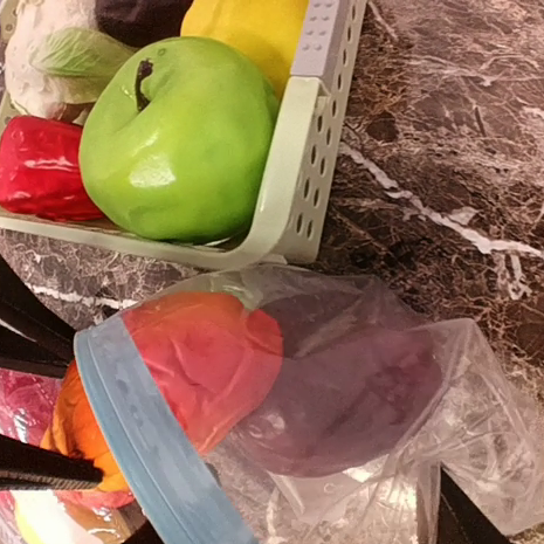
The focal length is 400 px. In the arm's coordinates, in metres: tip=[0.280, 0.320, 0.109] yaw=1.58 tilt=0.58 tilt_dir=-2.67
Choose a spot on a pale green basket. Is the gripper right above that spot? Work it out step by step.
Pale green basket: at (305, 140)
Spot straight below the gripper: (376, 402)
Error right in the picture: about -0.008 m
Error up in the picture: about 0.095 m
Picture right, in the arm's axes = (cos(yaw), sin(yaw)) = (cos(1.58), sin(1.58)) = (-0.009, 1.000)
Picture up, in the arm's axes = (-sin(yaw), cos(yaw)) = (-1.000, -0.009)
Move = error right * picture right + error up * picture up = -0.008 * (-0.009, 1.000) + 0.095 * (-1.000, -0.009) = (-0.095, -0.009) m
New position = tip + move = (0.280, 0.320) + (-0.095, -0.009) = (0.185, 0.311) m
Distance to move = sqrt((-0.095)^2 + (-0.009)^2) = 0.095 m
Lined up (within 0.02 m)? 0.095 >= 0.02, so no
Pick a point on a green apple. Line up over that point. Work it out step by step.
Green apple: at (177, 135)
Spot straight below the gripper: (376, 402)
Error right in the picture: about -0.039 m
Error up in the picture: about 0.093 m
Picture right, in the arm's axes = (cos(yaw), sin(yaw)) = (cos(1.58), sin(1.58)) = (-0.009, 1.000)
Picture up, in the arm's axes = (-sin(yaw), cos(yaw)) = (-1.000, -0.009)
Move = error right * picture right + error up * picture up = -0.039 * (-0.009, 1.000) + 0.093 * (-1.000, -0.009) = (-0.093, -0.040) m
New position = tip + move = (0.280, 0.320) + (-0.093, -0.040) = (0.187, 0.280) m
Distance to move = sqrt((-0.093)^2 + (-0.040)^2) = 0.101 m
Lined up already (within 0.02 m)? 0.101 >= 0.02, so no
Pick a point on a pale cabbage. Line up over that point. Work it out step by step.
Pale cabbage: at (54, 47)
Spot straight below the gripper: (376, 402)
Error right in the picture: about -0.172 m
Error up in the picture: about 0.199 m
Picture right, in the arm's axes = (cos(yaw), sin(yaw)) = (cos(1.58), sin(1.58)) = (-0.009, 1.000)
Picture up, in the arm's axes = (-sin(yaw), cos(yaw)) = (-1.000, -0.009)
Move = error right * picture right + error up * picture up = -0.172 * (-0.009, 1.000) + 0.199 * (-1.000, -0.009) = (-0.197, -0.174) m
New position = tip + move = (0.280, 0.320) + (-0.197, -0.174) = (0.083, 0.146) m
Distance to move = sqrt((-0.197)^2 + (-0.174)^2) = 0.263 m
Lined up already (within 0.02 m)? 0.263 >= 0.02, so no
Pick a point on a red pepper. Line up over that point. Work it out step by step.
Red pepper: at (36, 170)
Spot straight below the gripper: (376, 402)
Error right in the picture: about -0.176 m
Error up in the picture: about 0.122 m
Picture right, in the arm's axes = (cos(yaw), sin(yaw)) = (cos(1.58), sin(1.58)) = (-0.009, 1.000)
Picture up, in the arm's axes = (-sin(yaw), cos(yaw)) = (-1.000, -0.009)
Move = error right * picture right + error up * picture up = -0.176 * (-0.009, 1.000) + 0.122 * (-1.000, -0.009) = (-0.120, -0.177) m
New position = tip + move = (0.280, 0.320) + (-0.120, -0.177) = (0.160, 0.143) m
Distance to move = sqrt((-0.120)^2 + (-0.177)^2) = 0.214 m
Lined up already (within 0.02 m)? 0.214 >= 0.02, so no
